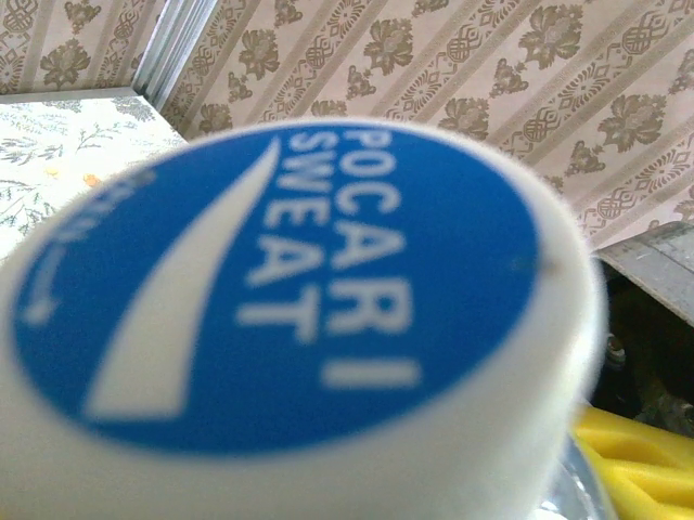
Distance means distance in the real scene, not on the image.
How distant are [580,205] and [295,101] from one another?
0.42 metres

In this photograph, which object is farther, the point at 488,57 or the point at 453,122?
the point at 453,122

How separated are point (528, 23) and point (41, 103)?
22.98 inches

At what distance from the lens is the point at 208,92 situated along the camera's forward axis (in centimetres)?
66.0

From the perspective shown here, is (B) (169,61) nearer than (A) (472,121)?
No

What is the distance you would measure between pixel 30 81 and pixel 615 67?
699 mm

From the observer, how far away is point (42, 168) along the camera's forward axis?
0.45m

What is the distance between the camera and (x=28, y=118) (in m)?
0.47

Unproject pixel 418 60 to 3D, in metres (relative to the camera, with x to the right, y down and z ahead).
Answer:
(0.087, -0.259, 0.542)

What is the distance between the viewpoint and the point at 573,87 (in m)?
0.50

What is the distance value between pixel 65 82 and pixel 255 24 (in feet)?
0.87

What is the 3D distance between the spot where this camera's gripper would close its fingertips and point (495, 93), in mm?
533

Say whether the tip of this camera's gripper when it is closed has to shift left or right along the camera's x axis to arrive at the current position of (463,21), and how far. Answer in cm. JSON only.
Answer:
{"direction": "right", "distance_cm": 13.5}

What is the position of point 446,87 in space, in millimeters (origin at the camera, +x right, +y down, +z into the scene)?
(124, -225, 545)

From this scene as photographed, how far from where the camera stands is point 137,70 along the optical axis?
0.65 meters

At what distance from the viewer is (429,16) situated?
51.7 centimetres

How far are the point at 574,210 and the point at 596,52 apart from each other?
0.19 metres

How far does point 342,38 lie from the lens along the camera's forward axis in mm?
561

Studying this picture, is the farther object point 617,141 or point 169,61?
point 169,61

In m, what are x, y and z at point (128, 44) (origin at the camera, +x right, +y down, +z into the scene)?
(-0.315, -0.306, 0.592)

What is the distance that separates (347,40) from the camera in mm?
560

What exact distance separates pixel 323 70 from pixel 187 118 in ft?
0.84

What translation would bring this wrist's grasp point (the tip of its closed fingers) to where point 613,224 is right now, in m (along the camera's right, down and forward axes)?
(0.344, -0.082, 0.457)

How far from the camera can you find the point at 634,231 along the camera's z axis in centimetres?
54.9
